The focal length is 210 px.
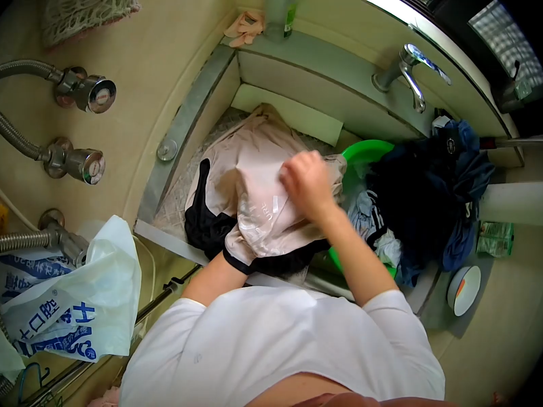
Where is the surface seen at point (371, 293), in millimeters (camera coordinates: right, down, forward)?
(180, 155, 314)

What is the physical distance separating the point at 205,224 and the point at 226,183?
9.2 cm

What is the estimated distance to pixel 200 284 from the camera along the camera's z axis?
1.051 feet

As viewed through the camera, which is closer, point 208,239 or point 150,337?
point 150,337

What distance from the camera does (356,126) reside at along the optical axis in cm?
58.9

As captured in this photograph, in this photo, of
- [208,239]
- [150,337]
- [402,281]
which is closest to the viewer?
[150,337]

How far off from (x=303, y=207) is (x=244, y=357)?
0.838 feet

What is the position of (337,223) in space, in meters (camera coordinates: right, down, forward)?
(0.115, 0.033, 0.349)

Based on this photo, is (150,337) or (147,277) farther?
(147,277)

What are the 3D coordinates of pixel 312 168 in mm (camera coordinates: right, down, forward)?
(71, -61, 351)

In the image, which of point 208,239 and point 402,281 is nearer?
point 208,239

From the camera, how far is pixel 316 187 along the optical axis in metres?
0.338

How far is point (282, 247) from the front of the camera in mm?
360

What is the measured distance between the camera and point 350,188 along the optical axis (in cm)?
58.3

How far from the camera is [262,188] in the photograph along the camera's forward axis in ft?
1.165

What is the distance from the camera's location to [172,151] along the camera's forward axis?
0.382 meters

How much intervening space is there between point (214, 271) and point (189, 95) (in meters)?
0.363

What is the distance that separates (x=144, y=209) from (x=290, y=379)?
0.399 m

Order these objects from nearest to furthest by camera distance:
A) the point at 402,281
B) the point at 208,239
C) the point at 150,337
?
the point at 150,337, the point at 208,239, the point at 402,281

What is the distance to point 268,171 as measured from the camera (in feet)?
1.220

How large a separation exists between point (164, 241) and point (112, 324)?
0.766ft

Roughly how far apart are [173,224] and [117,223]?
22.0 centimetres

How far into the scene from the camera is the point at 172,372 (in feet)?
0.451
